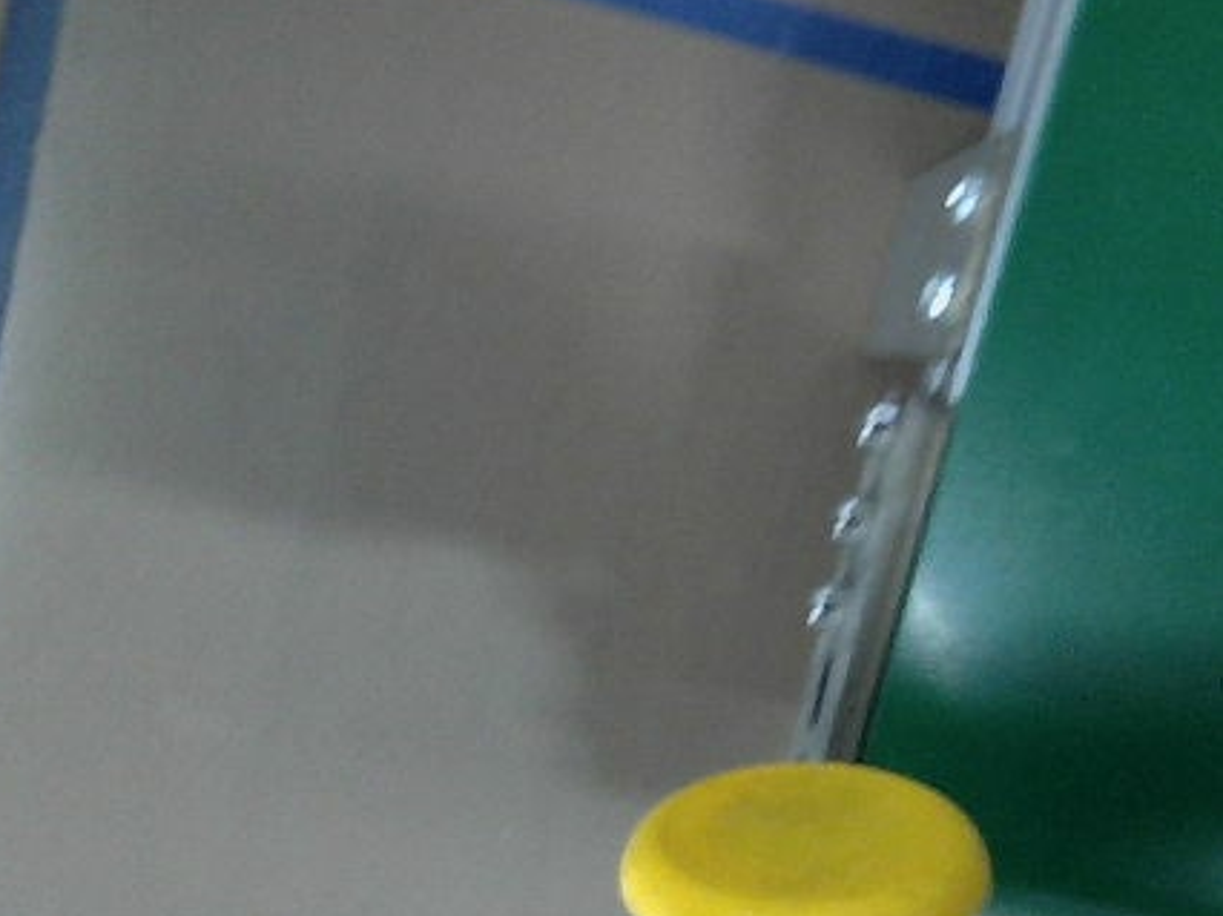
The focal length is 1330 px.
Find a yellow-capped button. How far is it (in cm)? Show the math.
Position in the image: (805, 877)
Opposite edges: (627, 902), (985, 851)
Apparent span = √((985 - 627)² + (902 - 851)²) = 362 px
Actual span ≈ 4.0 cm
Distance from the camera = focal length · actual span / apparent span = 1330 · 4.0 / 362 = 14.7 cm
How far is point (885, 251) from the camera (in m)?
0.265
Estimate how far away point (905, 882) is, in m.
0.141
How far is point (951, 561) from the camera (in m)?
0.201
